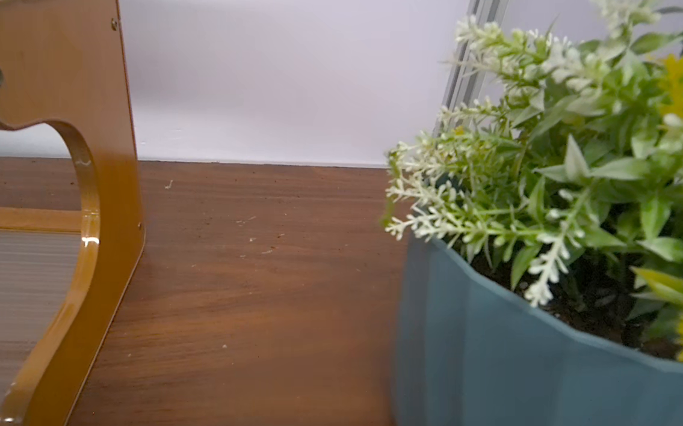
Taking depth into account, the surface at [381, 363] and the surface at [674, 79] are 0.201m apart.
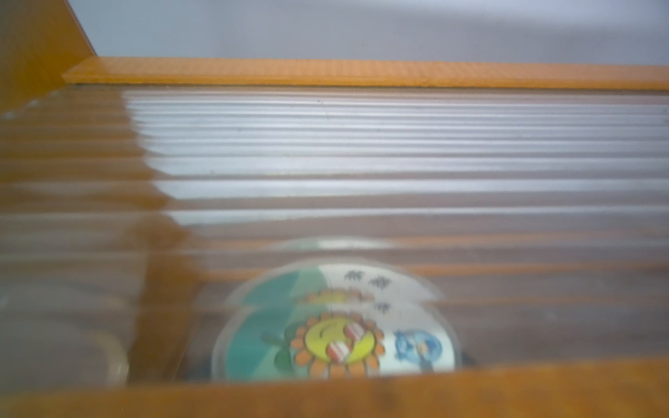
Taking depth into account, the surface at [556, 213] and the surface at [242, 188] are 0.087m apart.
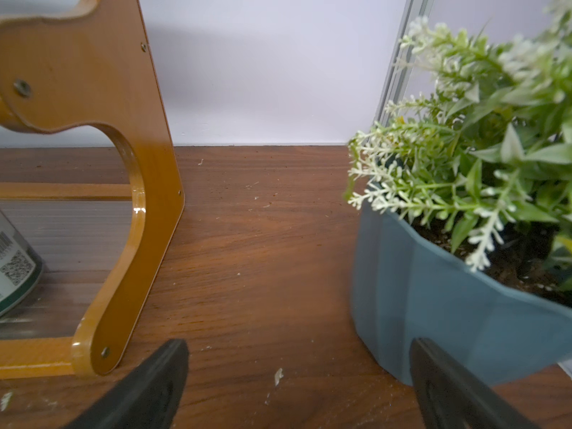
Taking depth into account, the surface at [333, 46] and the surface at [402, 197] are 0.399m apart.
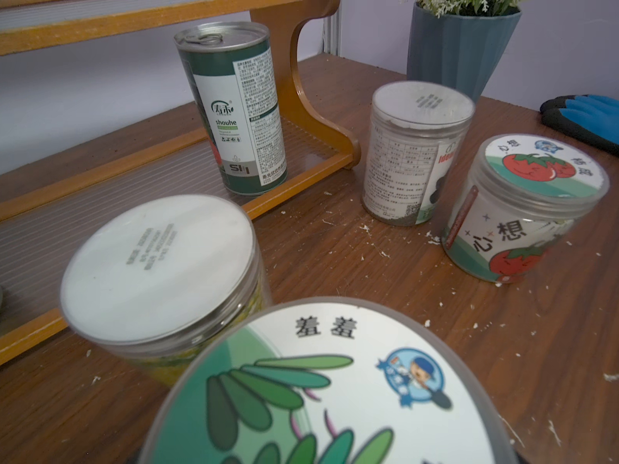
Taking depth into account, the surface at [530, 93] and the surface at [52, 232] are 0.695m apart.
